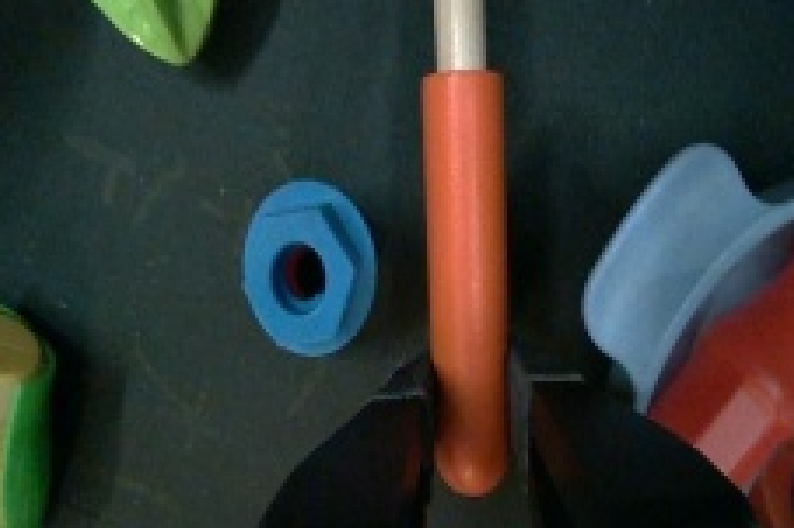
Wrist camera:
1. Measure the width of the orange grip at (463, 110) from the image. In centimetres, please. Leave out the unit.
1.7
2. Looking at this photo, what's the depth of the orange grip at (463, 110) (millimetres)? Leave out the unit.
119
